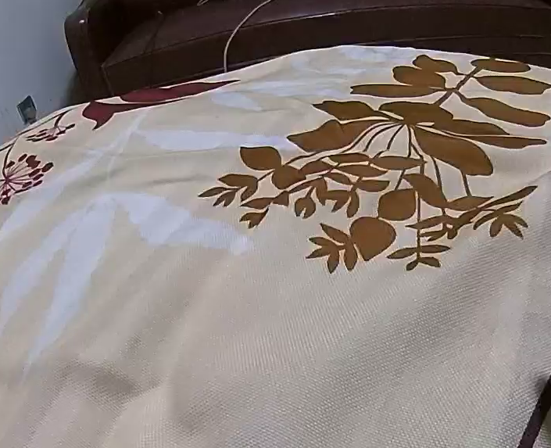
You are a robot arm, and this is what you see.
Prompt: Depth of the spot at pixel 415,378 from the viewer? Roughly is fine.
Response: 12 centimeters

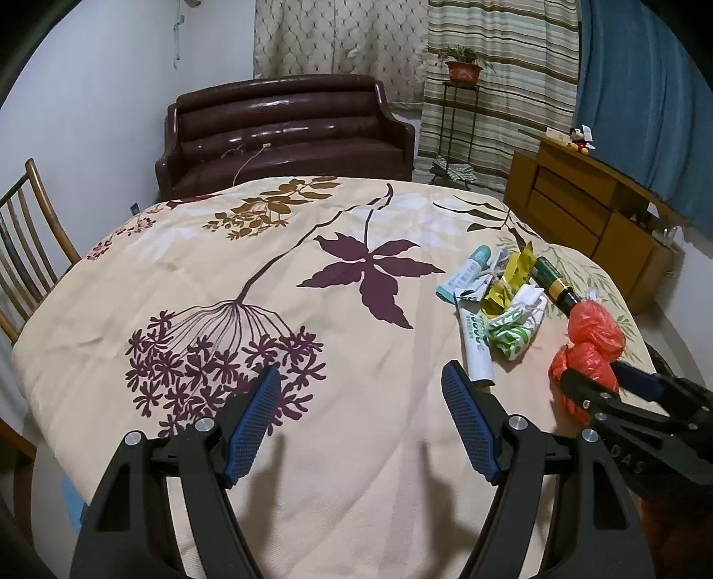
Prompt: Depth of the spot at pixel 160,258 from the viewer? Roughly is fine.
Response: 26 centimeters

